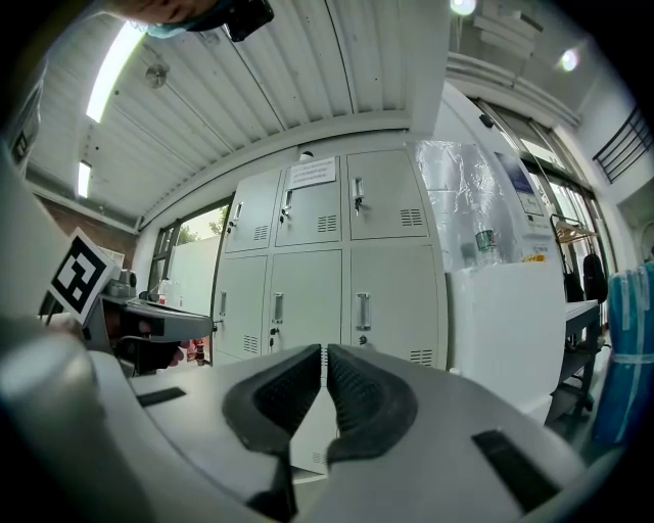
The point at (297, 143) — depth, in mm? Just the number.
1262
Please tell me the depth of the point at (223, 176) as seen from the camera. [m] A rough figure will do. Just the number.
1.49
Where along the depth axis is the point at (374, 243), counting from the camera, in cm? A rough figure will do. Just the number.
48
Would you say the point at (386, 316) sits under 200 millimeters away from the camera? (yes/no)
no
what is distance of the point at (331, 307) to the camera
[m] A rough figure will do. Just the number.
0.46
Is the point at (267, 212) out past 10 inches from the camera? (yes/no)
yes
